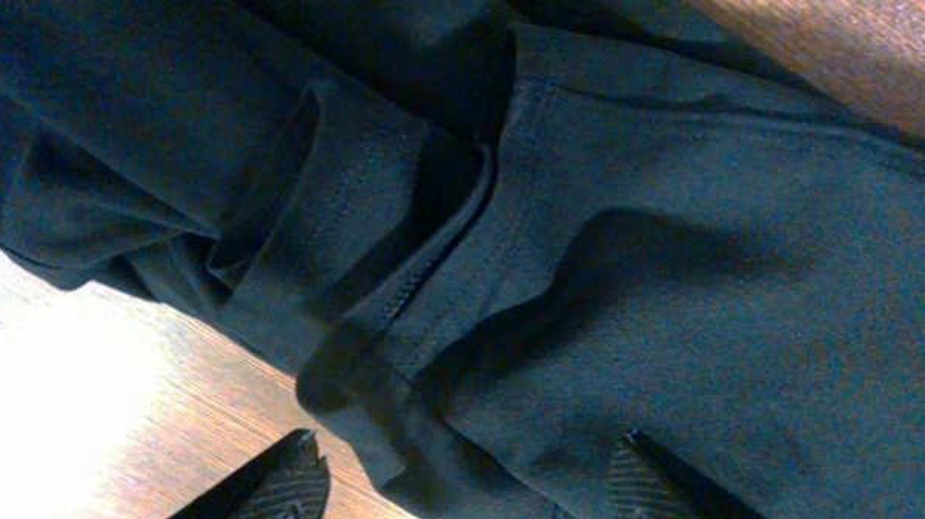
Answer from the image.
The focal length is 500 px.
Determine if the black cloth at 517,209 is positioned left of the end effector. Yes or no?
no
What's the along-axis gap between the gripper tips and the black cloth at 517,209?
50 mm
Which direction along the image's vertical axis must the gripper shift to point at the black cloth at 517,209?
up
